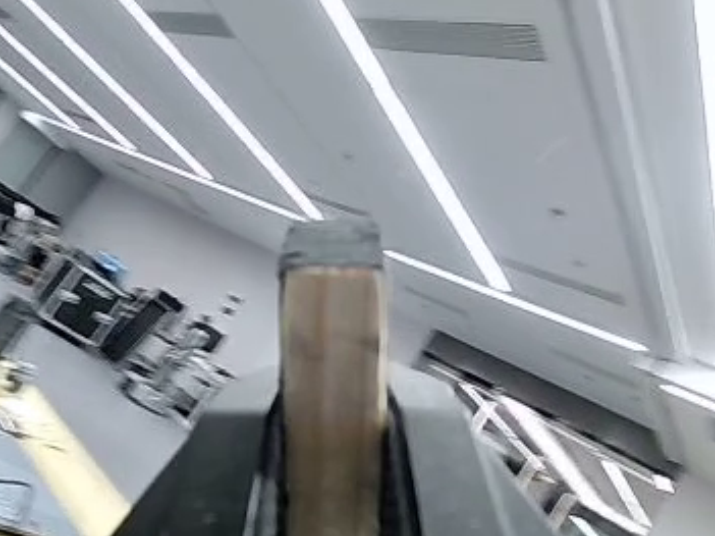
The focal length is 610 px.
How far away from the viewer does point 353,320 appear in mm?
73

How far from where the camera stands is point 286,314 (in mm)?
72

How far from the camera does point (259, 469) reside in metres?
0.069

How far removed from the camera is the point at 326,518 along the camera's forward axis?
7.6 cm

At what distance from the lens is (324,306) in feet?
0.238

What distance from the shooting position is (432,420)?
7.6 cm

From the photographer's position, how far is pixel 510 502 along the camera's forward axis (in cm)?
6.4

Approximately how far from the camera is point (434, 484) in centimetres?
6.4

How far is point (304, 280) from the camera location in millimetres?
73
